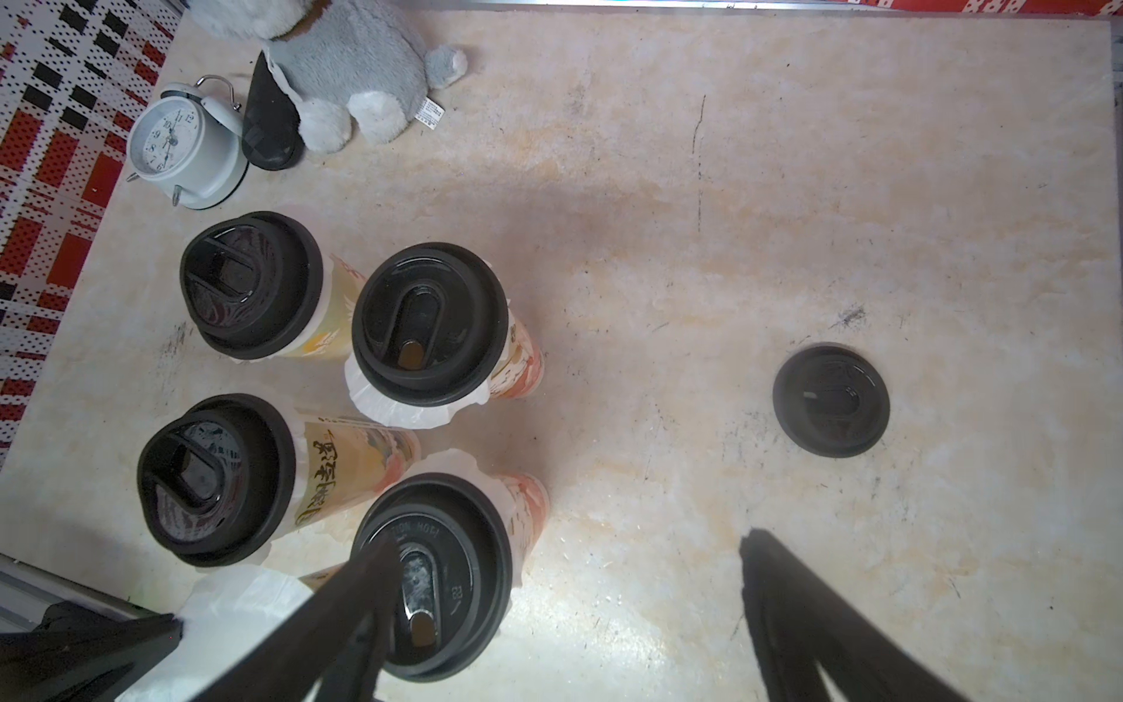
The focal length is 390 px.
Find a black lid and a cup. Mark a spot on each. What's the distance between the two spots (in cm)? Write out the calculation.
Black lid: at (430, 310), depth ≈ 21.8 cm
Cup: at (251, 466), depth ≈ 21.6 cm
Offset across the image ≈ 12.7 cm
Depth offset = 21.8 - 21.6 = 0.2 cm
Straight-line distance = √(offset across the image² + depth offset²) = √(12.7² + 0.2²) = 12.7 cm
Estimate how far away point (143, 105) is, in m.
0.59
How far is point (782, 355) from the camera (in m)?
0.36
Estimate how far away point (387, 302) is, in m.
0.22
